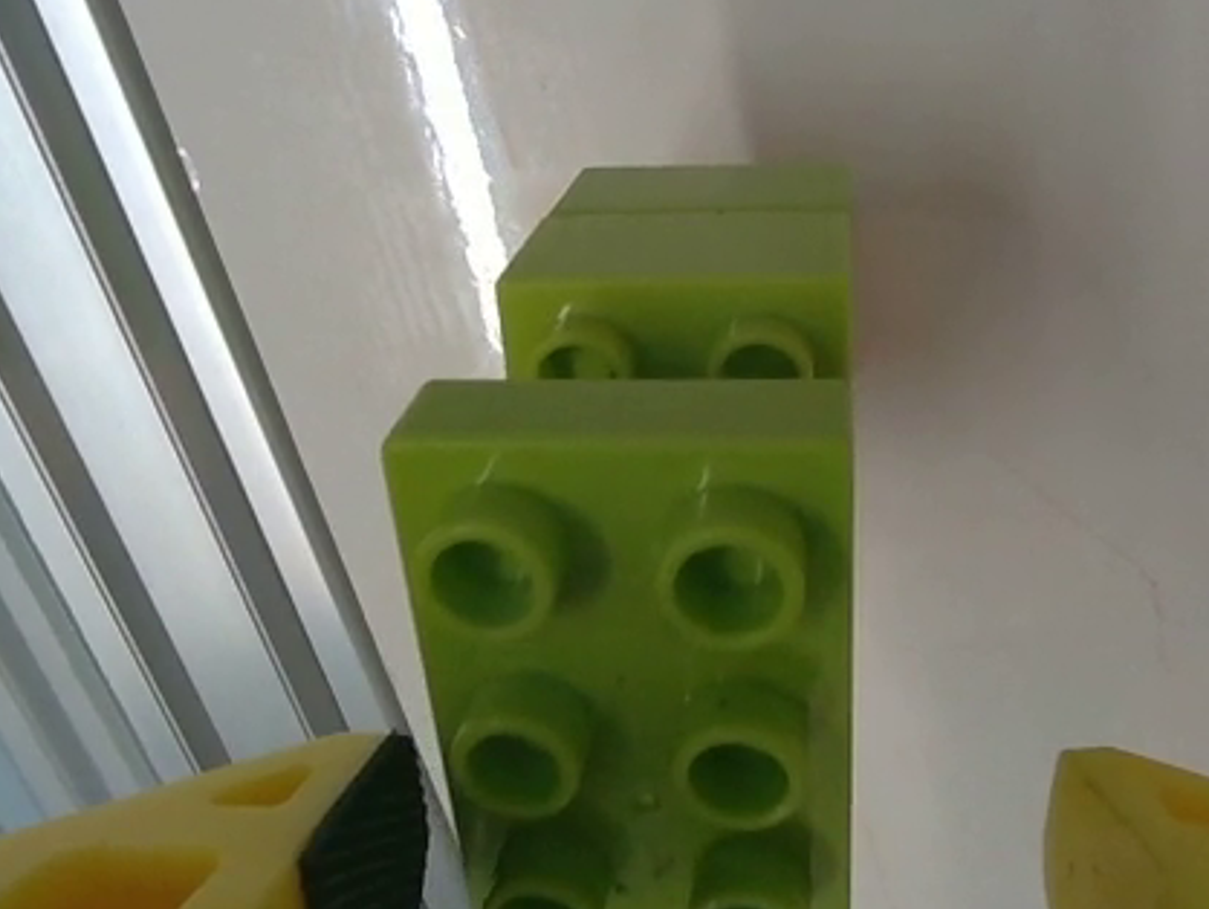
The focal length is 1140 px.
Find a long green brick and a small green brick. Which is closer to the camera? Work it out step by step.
Long green brick: at (802, 183), depth ≈ 11.4 cm
Small green brick: at (629, 551), depth ≈ 7.6 cm
Compare the depths: 7.6 < 11.4
Closer: small green brick
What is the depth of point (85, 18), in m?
0.175
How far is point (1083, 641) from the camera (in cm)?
20.5
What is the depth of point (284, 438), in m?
0.205
